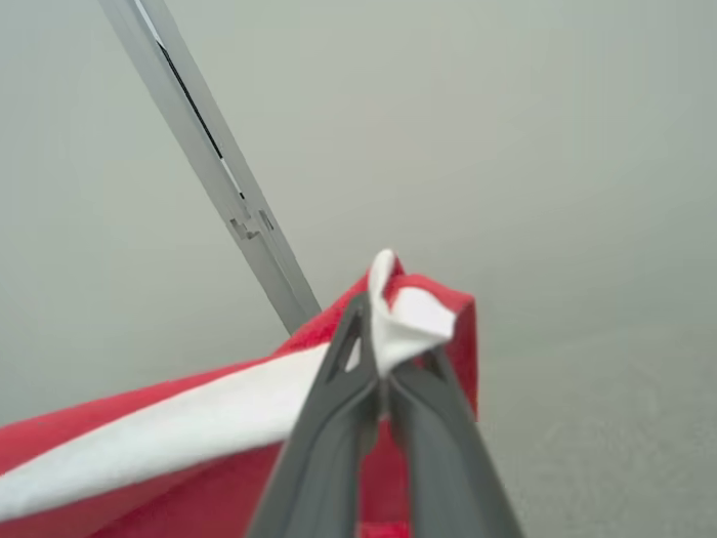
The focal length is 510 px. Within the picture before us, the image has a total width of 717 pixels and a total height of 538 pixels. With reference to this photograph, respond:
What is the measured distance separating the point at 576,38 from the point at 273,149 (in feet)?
1.291

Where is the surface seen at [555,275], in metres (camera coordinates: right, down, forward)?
(0.283, 0.010, 0.721)

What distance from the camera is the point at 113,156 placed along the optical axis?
2.375 feet

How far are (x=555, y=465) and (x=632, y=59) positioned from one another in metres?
0.477

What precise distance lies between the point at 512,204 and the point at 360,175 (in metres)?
0.209

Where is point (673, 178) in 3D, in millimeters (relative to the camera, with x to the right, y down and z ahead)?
(399, -114, 631)

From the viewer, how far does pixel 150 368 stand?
93.0 cm

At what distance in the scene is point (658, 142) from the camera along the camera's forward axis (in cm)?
61.2

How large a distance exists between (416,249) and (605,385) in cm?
38.3

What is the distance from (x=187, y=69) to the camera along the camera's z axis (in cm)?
64.8

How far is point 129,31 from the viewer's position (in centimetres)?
63.0

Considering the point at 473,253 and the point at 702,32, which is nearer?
the point at 702,32

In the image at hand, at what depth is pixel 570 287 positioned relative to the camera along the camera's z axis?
2.384ft

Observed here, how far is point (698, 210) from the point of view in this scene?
2.116 feet

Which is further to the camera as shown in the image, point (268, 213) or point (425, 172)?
point (268, 213)

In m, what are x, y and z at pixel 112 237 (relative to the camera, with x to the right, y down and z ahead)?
(-0.386, -0.049, 0.795)

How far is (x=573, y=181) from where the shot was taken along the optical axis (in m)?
0.650

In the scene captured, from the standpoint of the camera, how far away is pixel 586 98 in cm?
59.8

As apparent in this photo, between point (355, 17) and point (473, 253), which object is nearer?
point (355, 17)

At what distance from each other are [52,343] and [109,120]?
1.555 feet

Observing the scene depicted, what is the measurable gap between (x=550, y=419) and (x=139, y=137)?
62.9 centimetres
